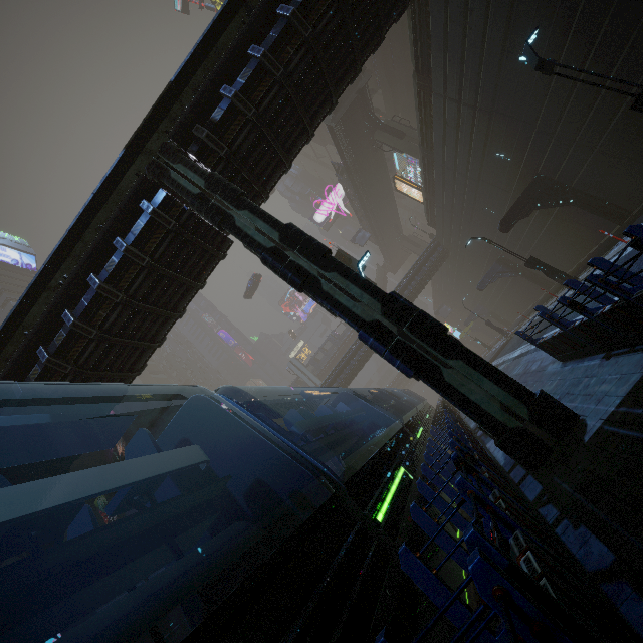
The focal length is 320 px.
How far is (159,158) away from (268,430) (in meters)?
9.18

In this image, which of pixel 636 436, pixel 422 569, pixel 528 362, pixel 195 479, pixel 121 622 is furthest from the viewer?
pixel 528 362

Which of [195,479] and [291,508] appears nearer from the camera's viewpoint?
[291,508]

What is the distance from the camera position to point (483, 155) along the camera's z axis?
65.4 feet

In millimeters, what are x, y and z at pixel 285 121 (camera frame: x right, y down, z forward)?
(-1116, -6273, 10062)

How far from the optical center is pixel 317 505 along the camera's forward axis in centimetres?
414

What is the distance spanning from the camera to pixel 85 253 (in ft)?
31.1

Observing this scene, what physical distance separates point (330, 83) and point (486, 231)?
22484 millimetres

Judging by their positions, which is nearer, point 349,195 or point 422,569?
point 422,569

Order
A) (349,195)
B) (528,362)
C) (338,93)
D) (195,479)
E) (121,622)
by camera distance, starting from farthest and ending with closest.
(349,195)
(528,362)
(338,93)
(195,479)
(121,622)

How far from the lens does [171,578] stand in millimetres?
2213

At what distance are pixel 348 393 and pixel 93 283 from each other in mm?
9206

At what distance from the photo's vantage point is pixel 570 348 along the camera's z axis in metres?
7.26

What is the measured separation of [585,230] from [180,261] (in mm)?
23356

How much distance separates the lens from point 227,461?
470 cm

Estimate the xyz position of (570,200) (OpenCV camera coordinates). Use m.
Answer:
(13.55, -6.60, 17.52)

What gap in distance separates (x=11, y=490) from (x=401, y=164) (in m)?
54.8

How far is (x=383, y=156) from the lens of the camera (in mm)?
39188

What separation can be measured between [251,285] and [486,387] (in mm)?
46489

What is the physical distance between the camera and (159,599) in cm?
205

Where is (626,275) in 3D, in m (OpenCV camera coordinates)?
(5.09, -0.76, 5.36)

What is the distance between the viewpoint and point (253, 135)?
9484mm

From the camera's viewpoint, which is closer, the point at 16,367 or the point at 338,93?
the point at 16,367
